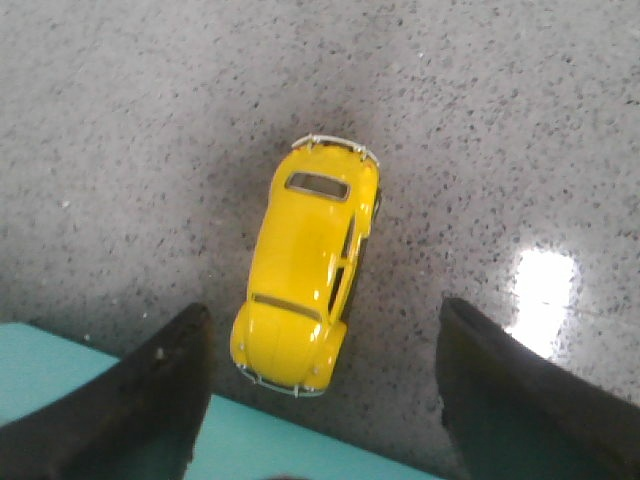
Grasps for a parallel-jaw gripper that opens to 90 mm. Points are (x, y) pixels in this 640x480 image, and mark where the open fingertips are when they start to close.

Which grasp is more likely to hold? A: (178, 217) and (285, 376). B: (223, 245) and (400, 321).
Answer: B

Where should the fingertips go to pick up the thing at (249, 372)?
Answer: [[249, 247], [378, 285]]

